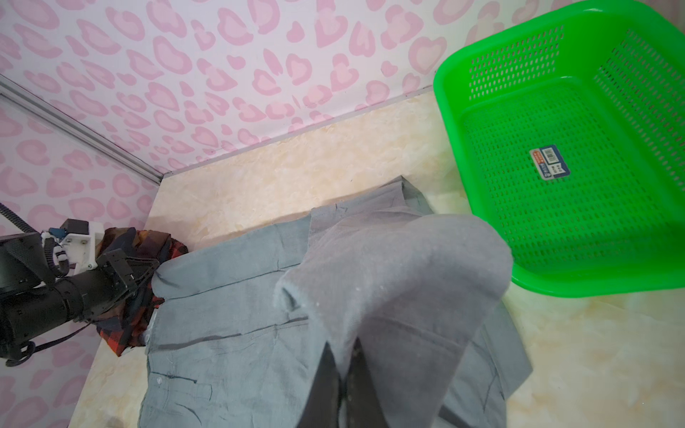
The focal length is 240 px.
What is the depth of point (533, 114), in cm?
40.2
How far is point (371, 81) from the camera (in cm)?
54.2
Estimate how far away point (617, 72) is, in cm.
34.0
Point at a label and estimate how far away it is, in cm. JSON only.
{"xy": [553, 168], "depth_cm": 35.8}
